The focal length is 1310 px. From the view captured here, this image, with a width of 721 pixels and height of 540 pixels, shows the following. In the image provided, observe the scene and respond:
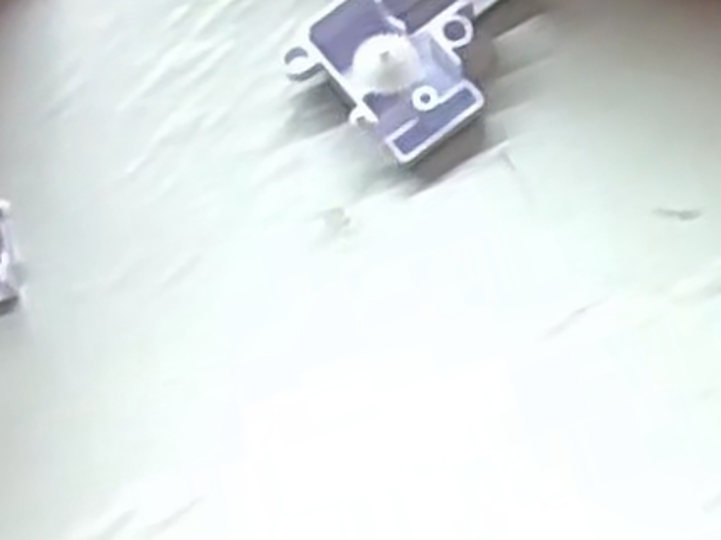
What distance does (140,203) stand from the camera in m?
0.272

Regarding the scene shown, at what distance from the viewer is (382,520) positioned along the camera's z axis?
0.819 feet

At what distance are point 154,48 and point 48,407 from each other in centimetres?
8.0

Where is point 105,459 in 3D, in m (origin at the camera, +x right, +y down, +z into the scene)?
(-0.049, 0.036, 0.255)

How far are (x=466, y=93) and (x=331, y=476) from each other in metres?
0.083

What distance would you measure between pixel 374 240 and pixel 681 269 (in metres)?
0.062

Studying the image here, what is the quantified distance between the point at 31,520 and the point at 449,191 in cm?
10.4

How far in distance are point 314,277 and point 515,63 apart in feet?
0.210

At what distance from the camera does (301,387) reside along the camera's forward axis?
258mm

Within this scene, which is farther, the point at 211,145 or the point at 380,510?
the point at 211,145

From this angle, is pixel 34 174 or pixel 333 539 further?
pixel 34 174

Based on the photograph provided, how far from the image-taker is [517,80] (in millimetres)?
277

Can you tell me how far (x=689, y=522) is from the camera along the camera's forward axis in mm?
246

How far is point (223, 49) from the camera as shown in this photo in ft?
0.927

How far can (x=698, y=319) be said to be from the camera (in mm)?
260

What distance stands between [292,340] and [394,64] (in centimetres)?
5.9

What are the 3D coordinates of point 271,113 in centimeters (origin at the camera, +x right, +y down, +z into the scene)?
(-1.9, -3.3, 27.7)

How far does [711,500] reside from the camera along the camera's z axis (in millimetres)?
247

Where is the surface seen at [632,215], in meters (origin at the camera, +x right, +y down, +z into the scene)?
(0.056, -0.011, 0.268)

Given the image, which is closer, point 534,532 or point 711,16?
point 534,532

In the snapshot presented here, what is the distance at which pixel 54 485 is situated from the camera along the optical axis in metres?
0.253
